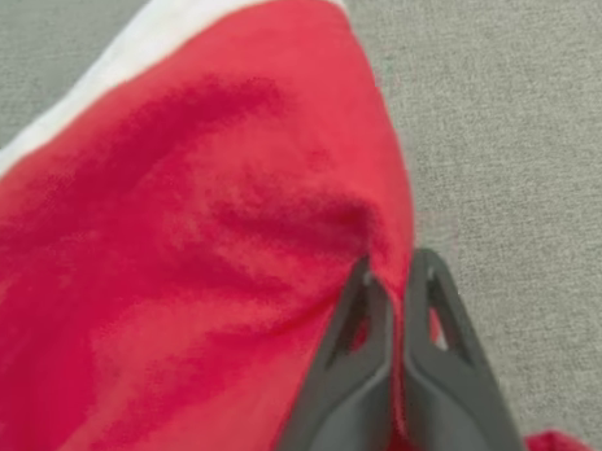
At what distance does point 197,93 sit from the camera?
0.12 meters

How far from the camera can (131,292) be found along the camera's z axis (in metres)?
0.13

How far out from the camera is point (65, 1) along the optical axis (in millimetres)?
302

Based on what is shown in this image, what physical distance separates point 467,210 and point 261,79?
11.4cm

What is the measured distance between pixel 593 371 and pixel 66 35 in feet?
0.81

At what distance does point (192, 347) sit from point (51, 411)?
4.2cm

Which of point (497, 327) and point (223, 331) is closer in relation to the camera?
point (223, 331)

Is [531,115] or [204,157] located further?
[531,115]

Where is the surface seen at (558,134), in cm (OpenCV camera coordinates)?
(9.2, -3.3, 22.0)

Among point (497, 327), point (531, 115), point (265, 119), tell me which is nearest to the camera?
point (265, 119)

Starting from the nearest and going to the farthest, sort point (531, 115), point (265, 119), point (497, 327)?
point (265, 119) → point (497, 327) → point (531, 115)

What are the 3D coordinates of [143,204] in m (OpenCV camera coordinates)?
(-0.030, -0.004, 0.126)

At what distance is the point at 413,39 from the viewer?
0.830 feet

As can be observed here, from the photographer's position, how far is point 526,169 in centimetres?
21.3

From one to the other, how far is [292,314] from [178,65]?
0.166 feet

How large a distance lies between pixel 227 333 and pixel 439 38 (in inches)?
7.08

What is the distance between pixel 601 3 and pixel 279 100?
205mm

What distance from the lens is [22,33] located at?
29.1 centimetres

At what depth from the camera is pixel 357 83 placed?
117 millimetres

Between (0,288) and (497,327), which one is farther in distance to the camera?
(497,327)

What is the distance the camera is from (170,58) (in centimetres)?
12.3

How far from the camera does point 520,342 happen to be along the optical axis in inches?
7.18

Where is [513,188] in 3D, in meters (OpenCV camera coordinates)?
(0.072, -0.012, 0.210)
